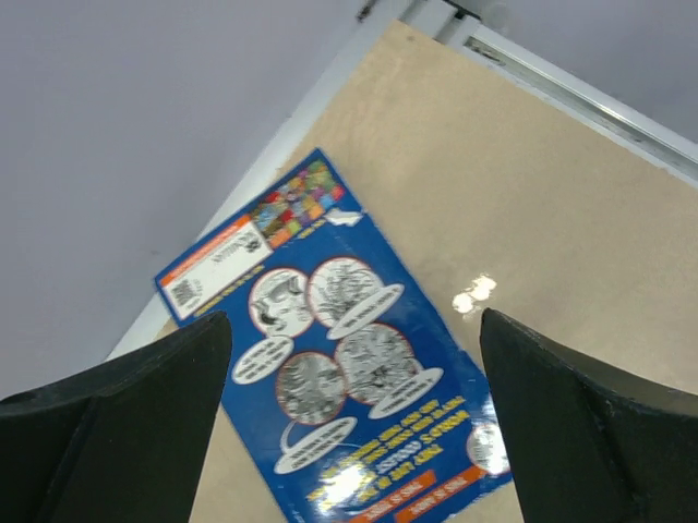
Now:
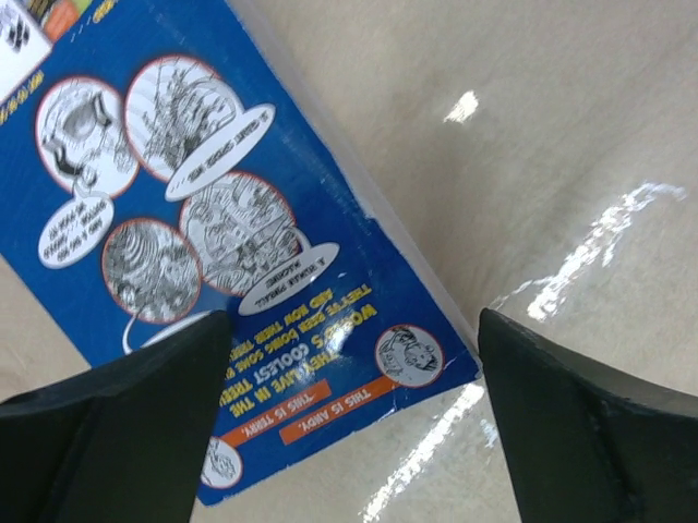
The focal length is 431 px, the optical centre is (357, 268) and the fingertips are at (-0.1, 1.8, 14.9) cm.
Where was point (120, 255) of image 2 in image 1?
[291, 375]
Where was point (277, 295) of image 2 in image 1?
[398, 404]
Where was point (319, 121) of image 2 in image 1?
[431, 294]
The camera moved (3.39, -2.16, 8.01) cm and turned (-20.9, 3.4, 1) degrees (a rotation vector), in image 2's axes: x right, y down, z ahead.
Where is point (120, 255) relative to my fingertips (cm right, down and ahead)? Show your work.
Same point in image 1: (291, 375)
Lens distortion: small
With the camera's turn undone = (291, 375) rotated by (20.9, -3.4, -1) degrees = (267, 217)
Shift in x = 267 − 120 = 147 px
Pixels from centre = 267 − 357 = -90 px
Depth = (focal length × move right − pixels from centre × move ahead) ÷ shift = (431 × 3.39 − (-90) × 8.01) ÷ 147 = (1461.09 − (-720.9)) ÷ 147 = 2181.99 ÷ 147 = 14.8 cm
Right of the camera = (x − centre x) × depth ÷ focal length = (120 − 357) × 14.8 ÷ 431 = -8.1 cm
Down from the camera = (y − centre y) × depth ÷ focal length = (255 − 268) × 14.8 ÷ 431 = -0.4 cm
Offset = (right, down, depth) − fingertips = (-8.1, -0.4, 14.8) − (-0.1, 1.8, 14.9) = (-8.0, -2.2, -0.1) cm
Would the fingertips close on that exact spot? no
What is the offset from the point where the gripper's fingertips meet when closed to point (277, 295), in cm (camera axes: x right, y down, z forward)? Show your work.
Same point in image 1: (398, 404)
Lens distortion: small
With the camera's turn undone = (398, 404) rotated by (20.9, -3.4, -1) degrees = (372, 242)
Shift in x = 372 − 277 = 95 px
Pixels from centre = 372 − 357 = 15 px
Depth = (focal length × move right − pixels from centre × move ahead) ÷ shift = (431 × 3.39 − 15 × 8.01) ÷ 95 = (1461.09 − 120.15) ÷ 95 = 1340.94 ÷ 95 = 14.1 cm
Right of the camera = (x − centre x) × depth ÷ focal length = (277 − 357) × 14.1 ÷ 431 = -2.6 cm
Down from the camera = (y − centre y) × depth ÷ focal length = (295 − 268) × 14.1 ÷ 431 = 0.9 cm
Offset = (right, down, depth) − fingertips = (-2.6, 0.9, 14.1) − (-0.1, 1.8, 14.9) = (-2.5, -0.9, -0.8) cm
Would the fingertips close on that exact spot? maybe
